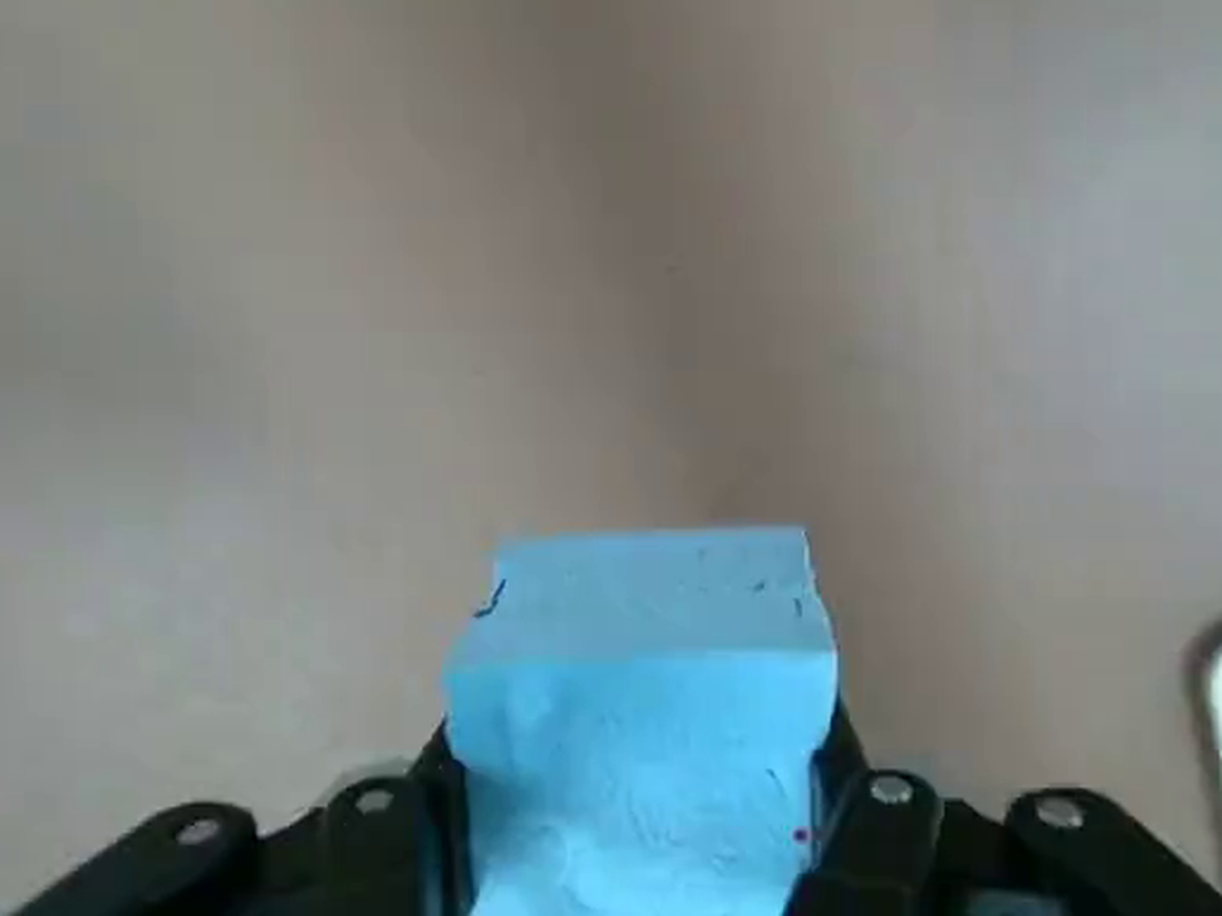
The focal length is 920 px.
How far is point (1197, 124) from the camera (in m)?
0.435
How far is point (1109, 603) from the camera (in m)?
0.496
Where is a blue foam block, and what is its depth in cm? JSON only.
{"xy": [641, 679], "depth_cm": 12.3}
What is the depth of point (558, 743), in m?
0.124
